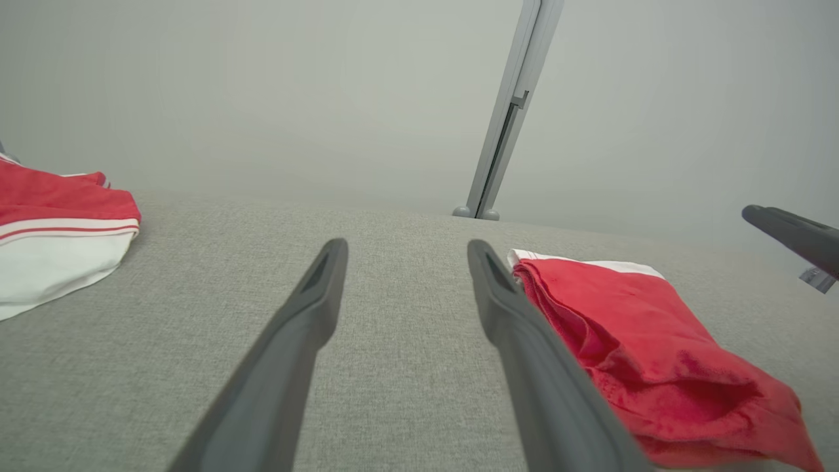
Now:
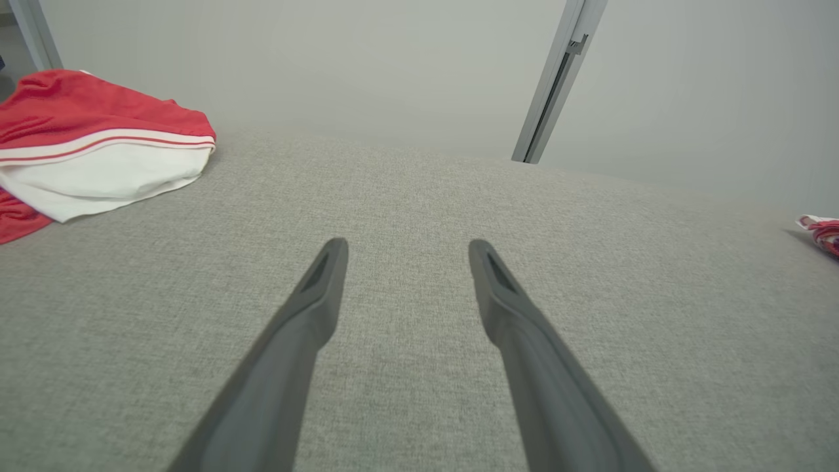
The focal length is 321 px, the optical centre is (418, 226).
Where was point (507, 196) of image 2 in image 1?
[450, 267]
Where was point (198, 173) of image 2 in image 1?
[116, 263]
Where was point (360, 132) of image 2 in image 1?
[314, 184]
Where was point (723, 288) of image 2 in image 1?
hidden
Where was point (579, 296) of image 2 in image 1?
hidden
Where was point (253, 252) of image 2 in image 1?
[166, 365]
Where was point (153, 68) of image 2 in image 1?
[91, 124]
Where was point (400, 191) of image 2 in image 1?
hidden
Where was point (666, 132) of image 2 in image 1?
[608, 176]
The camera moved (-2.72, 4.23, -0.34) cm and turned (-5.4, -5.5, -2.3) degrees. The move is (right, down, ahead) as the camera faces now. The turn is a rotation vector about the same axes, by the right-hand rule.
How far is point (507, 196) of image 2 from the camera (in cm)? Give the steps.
In image 1: (450, 267)
Lens distortion: small
Without the rotation = (450, 267) rotated by (5.4, 5.5, 2.3) degrees = (480, 239)
Parallax in y = 239 - 196 = 43 px
Pixels from centre = 239 - 226 = 13 px
Depth = (focal length · move down - pixels from centre · move ahead) / parallax = (321 · 4.23 - 13 · (-0.34)) / 43 = (1357.83 - (-4.42)) / 43 = 1362.25 / 43 = 31.7 cm
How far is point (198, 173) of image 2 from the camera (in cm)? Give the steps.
In image 1: (116, 263)
Lens distortion: too large to triangulate
Depth by eye ≈ 27.1 cm
